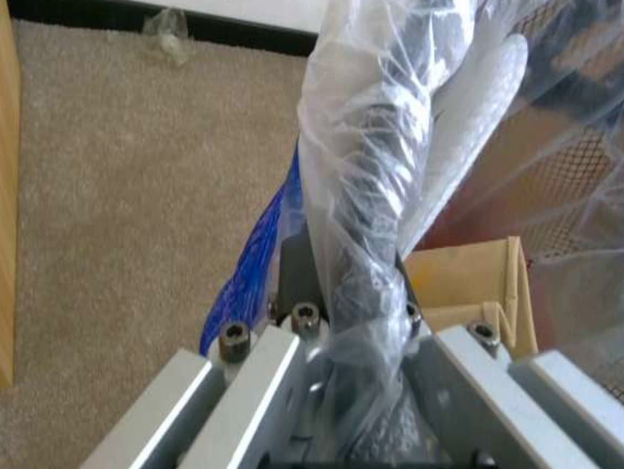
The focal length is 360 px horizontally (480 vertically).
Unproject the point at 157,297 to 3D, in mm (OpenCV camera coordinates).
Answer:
(-200, 61, 454)

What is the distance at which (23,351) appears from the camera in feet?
1.215

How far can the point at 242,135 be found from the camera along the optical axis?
26.00 inches

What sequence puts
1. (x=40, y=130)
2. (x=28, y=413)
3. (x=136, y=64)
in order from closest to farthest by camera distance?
(x=28, y=413) → (x=40, y=130) → (x=136, y=64)

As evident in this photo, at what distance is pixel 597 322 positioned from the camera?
240 mm

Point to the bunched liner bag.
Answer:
[358,208]

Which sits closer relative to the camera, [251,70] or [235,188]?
[235,188]

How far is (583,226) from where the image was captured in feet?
0.781

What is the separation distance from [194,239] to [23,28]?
40.3cm

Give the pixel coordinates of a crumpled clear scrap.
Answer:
(167, 32)

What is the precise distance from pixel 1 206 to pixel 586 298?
21.02 inches

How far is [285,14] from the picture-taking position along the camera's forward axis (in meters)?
0.770

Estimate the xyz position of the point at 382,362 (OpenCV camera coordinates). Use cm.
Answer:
(1.9, 2.6, 9.7)

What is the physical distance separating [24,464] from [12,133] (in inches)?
12.24

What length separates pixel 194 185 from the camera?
56.2cm

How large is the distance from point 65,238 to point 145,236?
0.094m

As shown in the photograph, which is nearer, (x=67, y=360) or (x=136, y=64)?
(x=67, y=360)

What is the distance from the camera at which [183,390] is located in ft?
0.256

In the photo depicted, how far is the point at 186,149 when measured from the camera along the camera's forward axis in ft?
1.925
